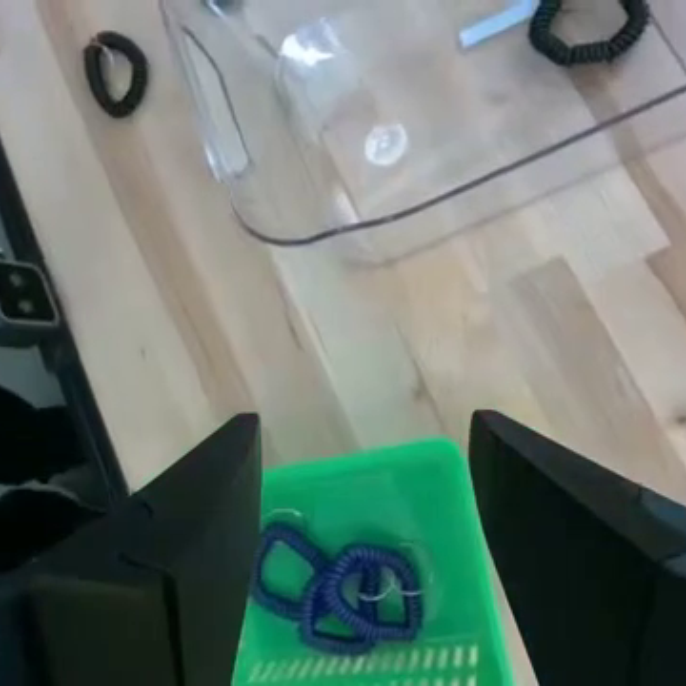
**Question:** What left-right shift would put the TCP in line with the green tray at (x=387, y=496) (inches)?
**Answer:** right: 0.9

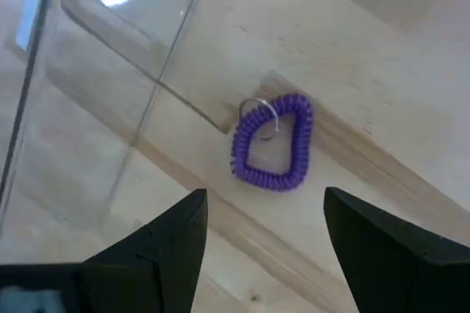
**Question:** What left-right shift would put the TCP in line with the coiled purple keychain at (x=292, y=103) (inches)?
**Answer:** right: 0.5

